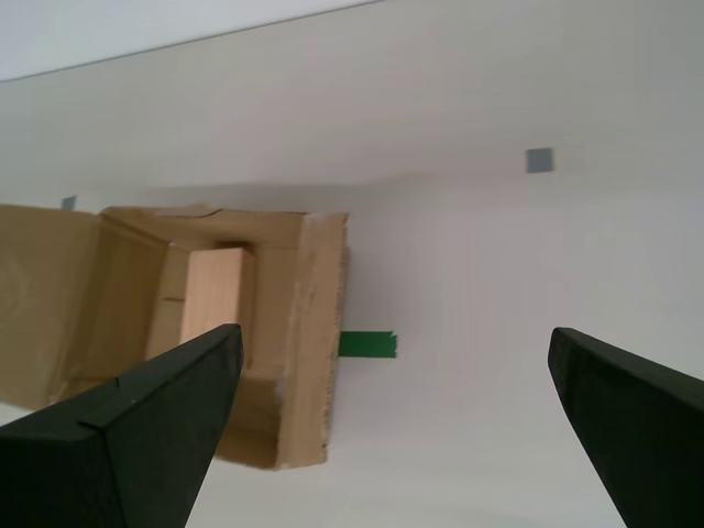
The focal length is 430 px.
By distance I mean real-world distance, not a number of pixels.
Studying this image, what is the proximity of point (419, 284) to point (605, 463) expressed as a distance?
0.345 m

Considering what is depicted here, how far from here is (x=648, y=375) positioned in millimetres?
77

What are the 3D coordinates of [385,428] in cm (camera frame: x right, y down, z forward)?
(2.3, 15.5, 40.5)

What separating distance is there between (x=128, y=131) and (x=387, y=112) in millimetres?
378

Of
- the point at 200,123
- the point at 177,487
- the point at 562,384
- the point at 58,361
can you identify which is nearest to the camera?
the point at 177,487

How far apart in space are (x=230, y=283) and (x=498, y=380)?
0.277m

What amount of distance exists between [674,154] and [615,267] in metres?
0.119

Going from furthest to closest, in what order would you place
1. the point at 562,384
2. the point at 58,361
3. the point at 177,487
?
1. the point at 58,361
2. the point at 562,384
3. the point at 177,487

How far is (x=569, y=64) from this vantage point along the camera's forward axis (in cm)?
43.8

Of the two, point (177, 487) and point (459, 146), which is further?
point (459, 146)

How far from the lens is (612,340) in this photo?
36.8 centimetres

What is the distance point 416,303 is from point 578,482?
8.00 inches

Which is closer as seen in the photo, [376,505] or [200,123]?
[376,505]

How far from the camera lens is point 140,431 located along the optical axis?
0.066m

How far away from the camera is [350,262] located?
1.496 ft

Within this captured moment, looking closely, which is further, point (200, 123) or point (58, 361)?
point (200, 123)

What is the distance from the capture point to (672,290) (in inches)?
14.28

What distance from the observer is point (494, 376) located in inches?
15.31

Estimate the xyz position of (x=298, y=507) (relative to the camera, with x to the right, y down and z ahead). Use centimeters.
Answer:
(-6.0, 23.4, 40.9)

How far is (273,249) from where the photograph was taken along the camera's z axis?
477 mm

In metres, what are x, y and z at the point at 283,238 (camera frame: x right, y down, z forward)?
(-0.080, -0.028, 0.442)

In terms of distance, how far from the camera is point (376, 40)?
515 millimetres

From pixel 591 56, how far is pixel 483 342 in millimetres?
311
